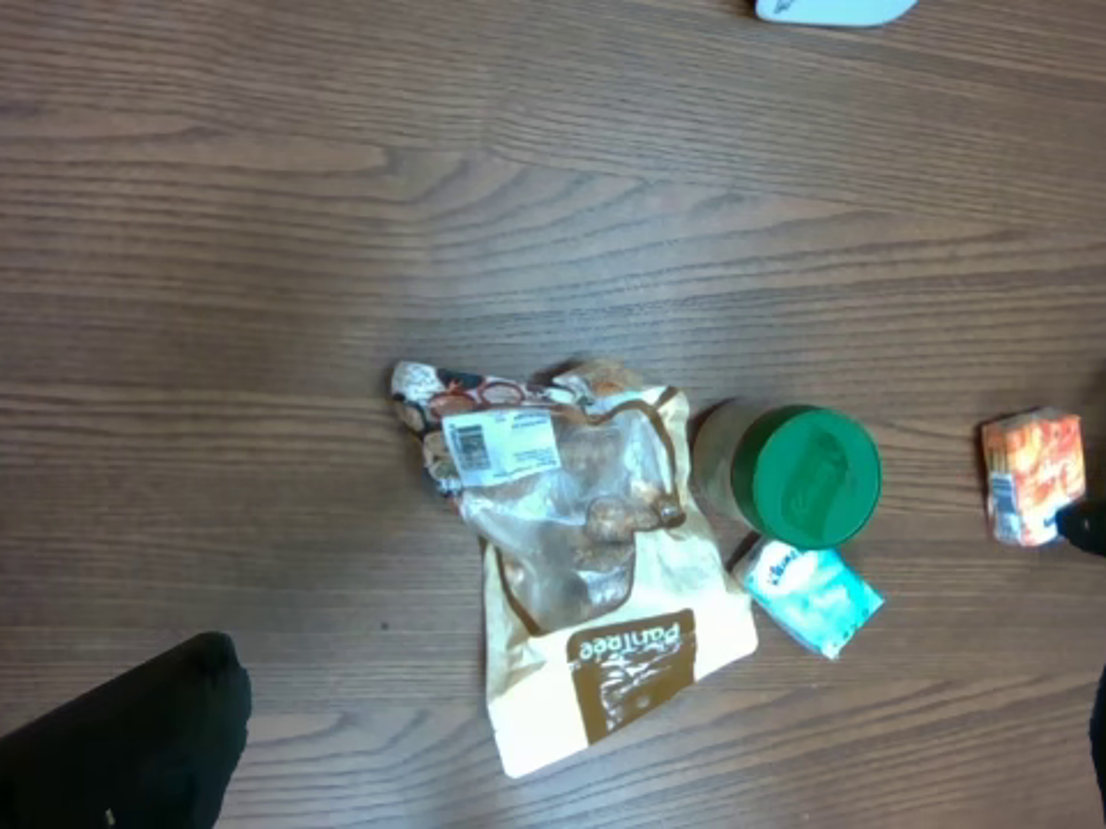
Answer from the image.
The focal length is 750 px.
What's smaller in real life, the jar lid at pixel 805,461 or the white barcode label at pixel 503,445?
the white barcode label
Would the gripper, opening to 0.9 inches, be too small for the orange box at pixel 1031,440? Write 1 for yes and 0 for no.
1
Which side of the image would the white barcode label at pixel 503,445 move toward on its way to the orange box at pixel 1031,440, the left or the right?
right
